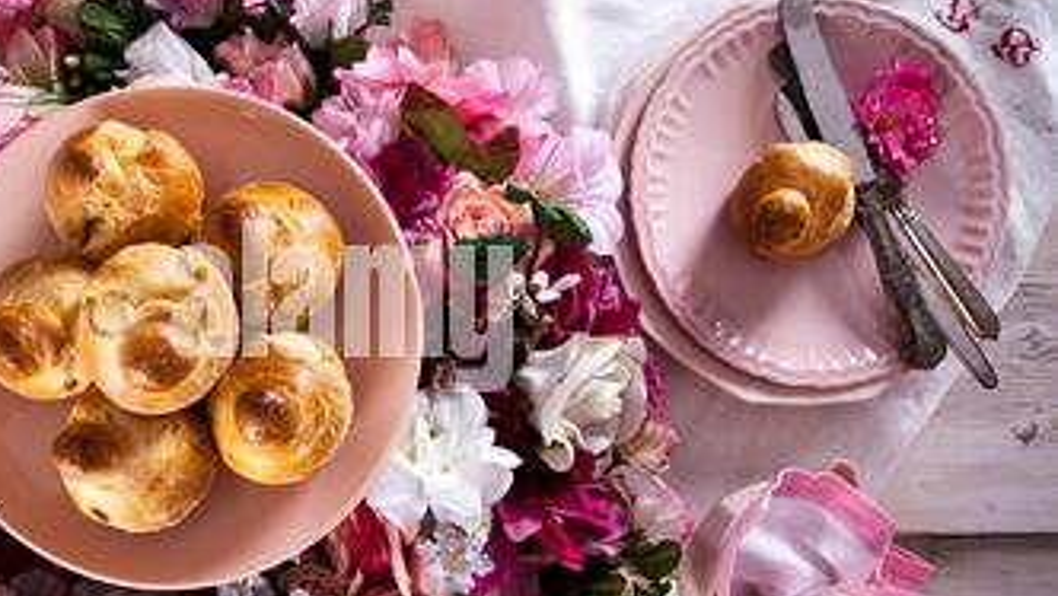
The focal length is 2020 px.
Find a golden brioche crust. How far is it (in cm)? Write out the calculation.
Location: (157, 329)
Opposite edges: (138, 412), (176, 250)
Size in pixels = sqrt((176 - 138)**2 + (412 - 250)**2) = 166 px
Physical size ~ 7.3 cm
Depth = focal length * physical size / size in pixels = 2020 * 7.3 / 166 = 88.8 cm
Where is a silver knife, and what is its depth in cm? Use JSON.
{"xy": [865, 176], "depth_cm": 113.6}
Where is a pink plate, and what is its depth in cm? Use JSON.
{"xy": [30, 431], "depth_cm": 95.6}
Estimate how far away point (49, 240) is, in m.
0.955
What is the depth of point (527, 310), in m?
1.017
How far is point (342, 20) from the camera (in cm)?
105.4
